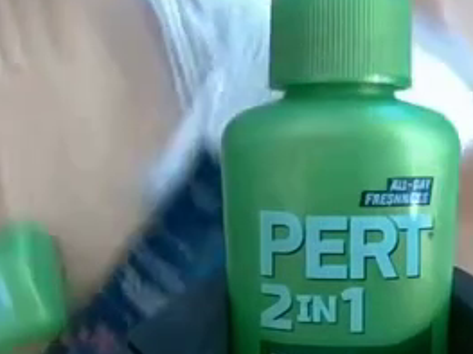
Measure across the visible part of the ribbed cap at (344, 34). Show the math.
Real size ≈ 2.1 cm
Opposite edges: (270, 34), (410, 34)
Size in pixels = 410 - 270 = 140 px
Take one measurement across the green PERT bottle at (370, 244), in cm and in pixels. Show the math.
Real size ≈ 3.4 cm
Opposite edges: (227, 244), (454, 244)
Size in pixels = 454 - 227 = 227 px
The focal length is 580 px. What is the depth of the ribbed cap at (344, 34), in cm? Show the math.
Depth = focal length × real size / size in pixels = 580 × 2.1 / 140 = 8.7 cm
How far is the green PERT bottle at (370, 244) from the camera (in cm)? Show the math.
Depth = focal length × real size / size in pixels = 580 × 3.4 / 227 = 8.7 cm
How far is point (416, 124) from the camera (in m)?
0.083
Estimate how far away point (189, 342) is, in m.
0.073
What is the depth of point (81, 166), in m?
0.215
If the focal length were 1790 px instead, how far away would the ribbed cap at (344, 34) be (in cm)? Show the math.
Depth = focal length × real size / size in pixels = 1790 × 2.1 / 140 = 26.9 cm
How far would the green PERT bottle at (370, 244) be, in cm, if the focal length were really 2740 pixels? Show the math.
Depth = focal length × real size / size in pixels = 2740 × 3.4 / 227 = 41.0 cm
